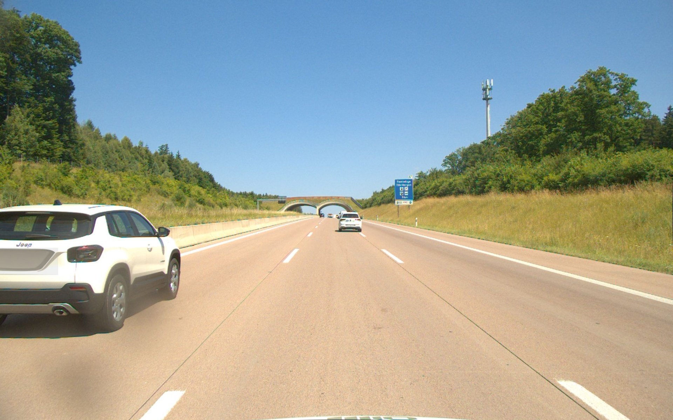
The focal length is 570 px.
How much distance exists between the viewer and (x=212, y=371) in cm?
541

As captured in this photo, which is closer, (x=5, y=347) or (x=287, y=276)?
(x=5, y=347)

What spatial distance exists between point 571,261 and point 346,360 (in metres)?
14.0

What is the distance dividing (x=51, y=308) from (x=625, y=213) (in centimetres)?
2600

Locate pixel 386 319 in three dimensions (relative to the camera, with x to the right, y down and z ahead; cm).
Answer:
(63, 152, 804)

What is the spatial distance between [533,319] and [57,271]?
623 cm

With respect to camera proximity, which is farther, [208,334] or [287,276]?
[287,276]

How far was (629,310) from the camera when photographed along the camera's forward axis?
892 centimetres

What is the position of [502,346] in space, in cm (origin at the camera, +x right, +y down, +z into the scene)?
(183, 152, 645)

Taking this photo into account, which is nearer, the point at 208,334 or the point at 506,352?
the point at 506,352

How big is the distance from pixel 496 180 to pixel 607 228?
4389 centimetres

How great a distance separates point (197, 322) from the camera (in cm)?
766

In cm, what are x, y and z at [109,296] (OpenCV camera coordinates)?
(-281, 104, 684)

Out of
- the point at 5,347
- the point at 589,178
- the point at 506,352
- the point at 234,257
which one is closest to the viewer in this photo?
the point at 5,347

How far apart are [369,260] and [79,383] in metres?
13.0

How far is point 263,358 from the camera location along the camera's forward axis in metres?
5.84

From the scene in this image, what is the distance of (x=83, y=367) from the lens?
546cm

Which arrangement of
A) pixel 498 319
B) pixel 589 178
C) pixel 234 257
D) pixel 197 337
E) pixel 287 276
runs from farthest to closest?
pixel 589 178 > pixel 234 257 > pixel 287 276 > pixel 498 319 > pixel 197 337

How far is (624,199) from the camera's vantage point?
30.3 m

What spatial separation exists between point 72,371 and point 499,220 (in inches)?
1581

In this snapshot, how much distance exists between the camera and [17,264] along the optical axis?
4.89 metres

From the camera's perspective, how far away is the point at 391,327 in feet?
24.3

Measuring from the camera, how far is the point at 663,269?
16.3m
